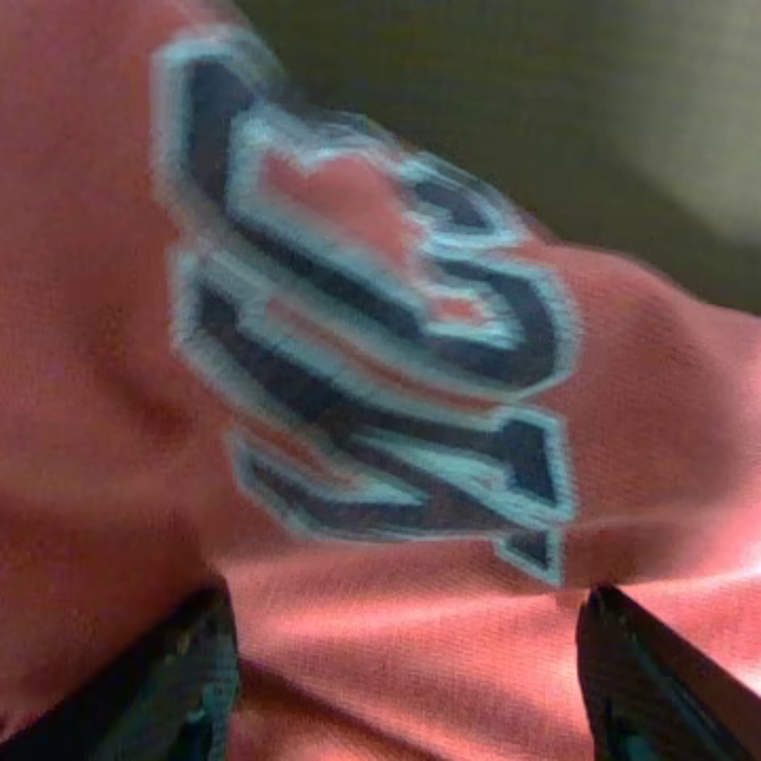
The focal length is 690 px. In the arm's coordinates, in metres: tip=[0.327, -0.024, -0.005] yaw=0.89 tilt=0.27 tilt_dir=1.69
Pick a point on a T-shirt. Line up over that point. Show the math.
T-shirt: pixel (159, 341)
Spot straight below the gripper: (396, 611)
Gap right in the image ≈ -0.030 m
Gap up in the image ≈ 0.040 m
Image right, in the arm's axes = (cos(yaw), sin(yaw)) = (cos(0.89), sin(0.89)) = (0.629, 0.777)
Image up, in the arm's axes = (-sin(yaw), cos(yaw)) = (-0.777, 0.629)
Move = gap right × image right + gap up × image up = -0.030 × (0.629, 0.777) + 0.040 × (-0.777, 0.629) = (-0.050, 0.002) m
Target = tip + move = (0.327, -0.024) + (-0.050, 0.002) = (0.277, -0.022) m
Length of the move = √((-0.050)² + 0.002²) = 0.050 m
Lined up before the move (within 0.02 m)? 0.050 ≥ 0.02, so no
